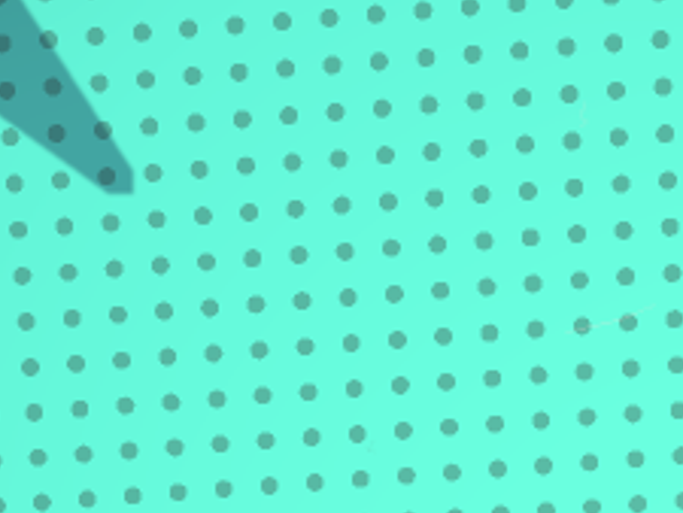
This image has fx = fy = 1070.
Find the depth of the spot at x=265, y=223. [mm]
roughly 199 millimeters
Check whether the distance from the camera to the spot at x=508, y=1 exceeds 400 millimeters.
nope
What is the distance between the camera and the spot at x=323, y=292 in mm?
roughly 202 millimeters
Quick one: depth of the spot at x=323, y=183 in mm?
roughly 200 millimeters
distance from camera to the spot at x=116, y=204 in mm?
roughly 196 millimeters
